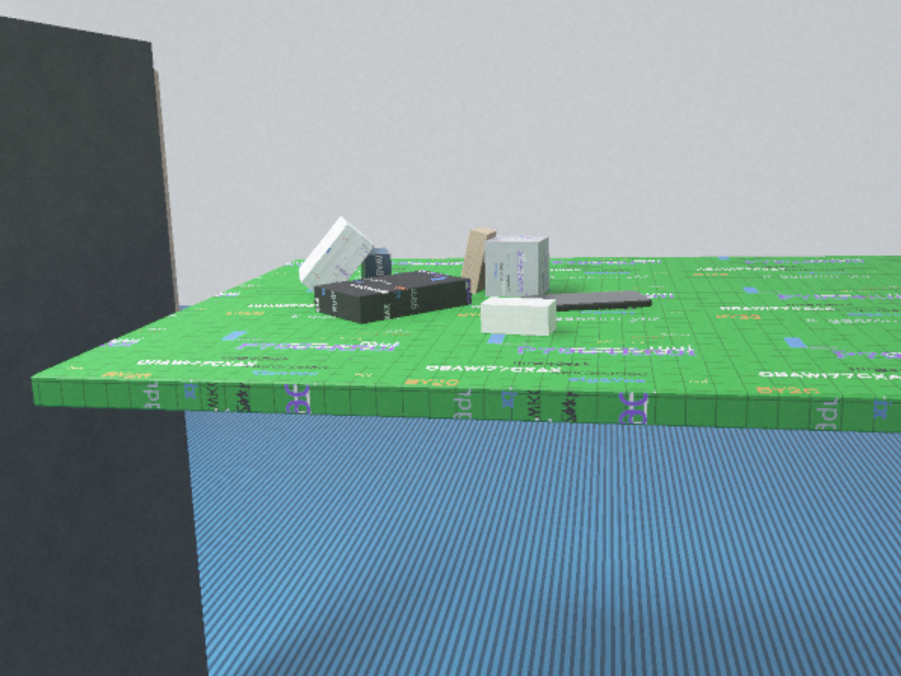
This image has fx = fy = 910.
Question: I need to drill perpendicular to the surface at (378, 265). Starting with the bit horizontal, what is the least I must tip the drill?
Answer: About 0°

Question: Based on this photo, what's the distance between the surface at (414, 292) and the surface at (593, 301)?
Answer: About 0.207m

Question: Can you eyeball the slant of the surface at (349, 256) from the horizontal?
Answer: About 90°

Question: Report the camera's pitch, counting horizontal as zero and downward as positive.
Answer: About 13°

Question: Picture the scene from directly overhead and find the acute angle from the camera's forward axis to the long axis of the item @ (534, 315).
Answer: About 71°

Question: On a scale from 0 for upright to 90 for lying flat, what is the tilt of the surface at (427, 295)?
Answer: About 0°

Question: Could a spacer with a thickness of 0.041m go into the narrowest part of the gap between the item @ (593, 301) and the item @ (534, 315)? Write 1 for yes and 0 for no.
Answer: 1

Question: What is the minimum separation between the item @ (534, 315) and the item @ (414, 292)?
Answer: About 0.110m

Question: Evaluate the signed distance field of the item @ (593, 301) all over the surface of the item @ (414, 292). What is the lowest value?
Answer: About 0.060m

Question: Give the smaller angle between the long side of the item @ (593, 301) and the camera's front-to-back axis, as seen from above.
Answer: About 83°

